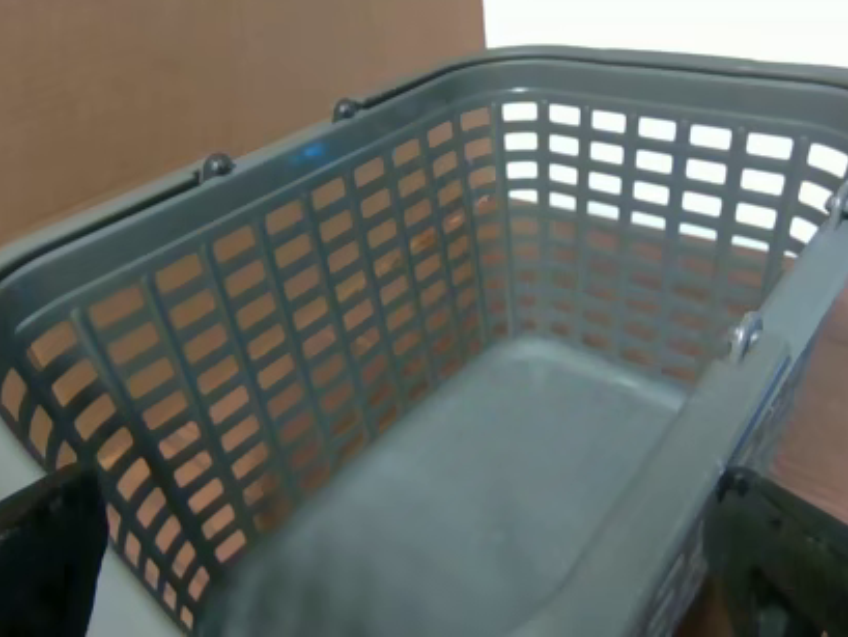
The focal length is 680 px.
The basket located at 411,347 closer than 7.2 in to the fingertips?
No.
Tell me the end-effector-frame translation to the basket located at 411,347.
Right 0.3 in, then down 8.4 in, then forward 14.4 in.
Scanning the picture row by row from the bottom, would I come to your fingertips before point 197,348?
Yes.
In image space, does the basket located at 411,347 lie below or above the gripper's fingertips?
Above.
